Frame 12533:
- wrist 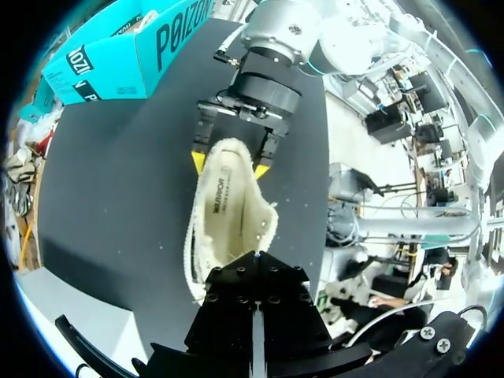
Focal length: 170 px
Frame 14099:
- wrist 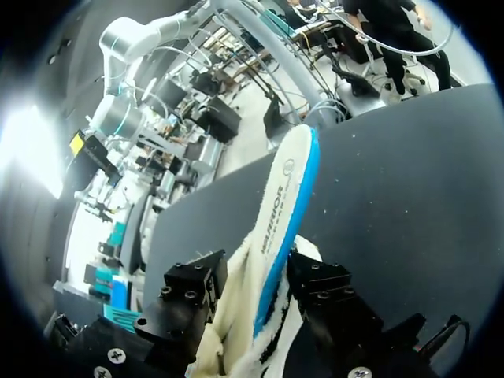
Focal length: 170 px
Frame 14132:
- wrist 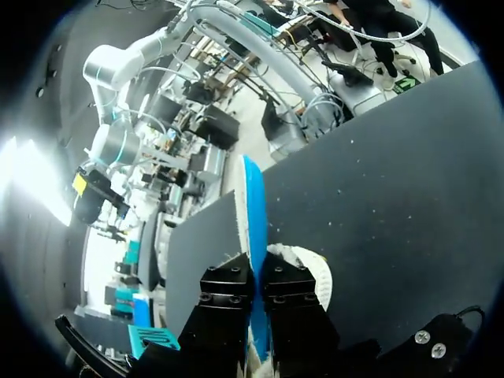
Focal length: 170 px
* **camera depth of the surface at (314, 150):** 21 cm.
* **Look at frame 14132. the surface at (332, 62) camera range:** 59 cm.
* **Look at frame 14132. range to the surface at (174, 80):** 358 cm.
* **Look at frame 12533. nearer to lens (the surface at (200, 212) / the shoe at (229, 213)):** The surface at (200, 212).
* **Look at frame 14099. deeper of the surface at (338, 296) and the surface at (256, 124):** The surface at (256, 124).
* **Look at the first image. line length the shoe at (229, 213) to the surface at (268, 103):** 16 cm.
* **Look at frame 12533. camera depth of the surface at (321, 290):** 123 cm.
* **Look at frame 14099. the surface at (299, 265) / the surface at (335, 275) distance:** 2 cm.
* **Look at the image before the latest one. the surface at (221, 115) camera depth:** 193 cm.
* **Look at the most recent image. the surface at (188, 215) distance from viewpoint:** 249 cm.
